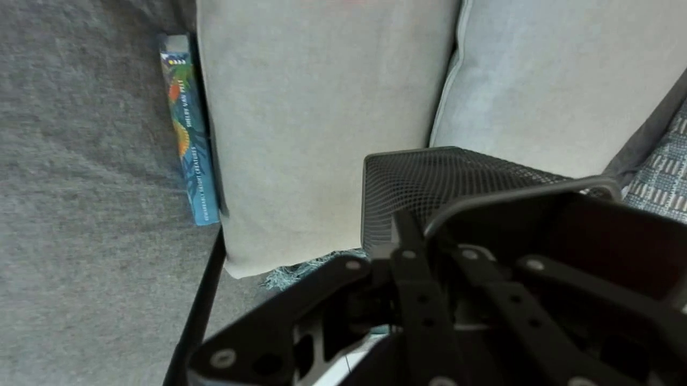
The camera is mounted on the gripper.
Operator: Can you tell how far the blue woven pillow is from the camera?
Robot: 0.784 m
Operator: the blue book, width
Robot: 0.038 m
